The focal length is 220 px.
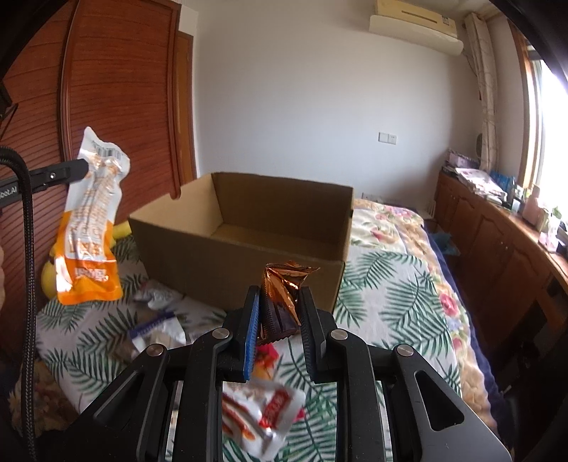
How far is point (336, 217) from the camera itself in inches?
15.91

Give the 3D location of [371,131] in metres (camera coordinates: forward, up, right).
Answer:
(1.671, 0.928, 0.837)

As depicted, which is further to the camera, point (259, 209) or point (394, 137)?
point (394, 137)

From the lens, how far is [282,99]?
1.73m

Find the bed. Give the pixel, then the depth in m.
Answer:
(387,295), 0.308 m

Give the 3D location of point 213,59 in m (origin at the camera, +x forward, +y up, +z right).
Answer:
(1.622, 1.787, -0.659)

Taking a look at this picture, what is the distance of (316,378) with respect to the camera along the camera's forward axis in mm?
62

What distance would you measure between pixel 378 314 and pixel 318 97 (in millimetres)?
1929

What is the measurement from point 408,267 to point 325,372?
1.262 feet

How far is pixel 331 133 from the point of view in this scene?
1.79 metres

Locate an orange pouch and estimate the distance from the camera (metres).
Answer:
[91, 227], 0.139 metres

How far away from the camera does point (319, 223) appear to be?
42.1cm

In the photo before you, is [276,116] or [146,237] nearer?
[146,237]

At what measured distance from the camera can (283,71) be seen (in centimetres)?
158.4

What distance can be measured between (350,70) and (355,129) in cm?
56.1

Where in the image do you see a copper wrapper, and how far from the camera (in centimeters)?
[284,288], 11.3 centimeters

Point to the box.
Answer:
(249,245)

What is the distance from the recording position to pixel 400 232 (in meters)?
1.00

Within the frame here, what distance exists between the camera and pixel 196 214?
0.42 metres

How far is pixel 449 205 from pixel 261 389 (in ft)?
6.57

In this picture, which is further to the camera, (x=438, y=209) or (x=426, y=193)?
(x=426, y=193)

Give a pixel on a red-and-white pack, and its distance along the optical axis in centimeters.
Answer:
(265, 416), 13.6 centimeters

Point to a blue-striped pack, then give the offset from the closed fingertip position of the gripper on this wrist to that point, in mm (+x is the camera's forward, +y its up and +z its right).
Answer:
(156,323), offset (90, -70, -148)
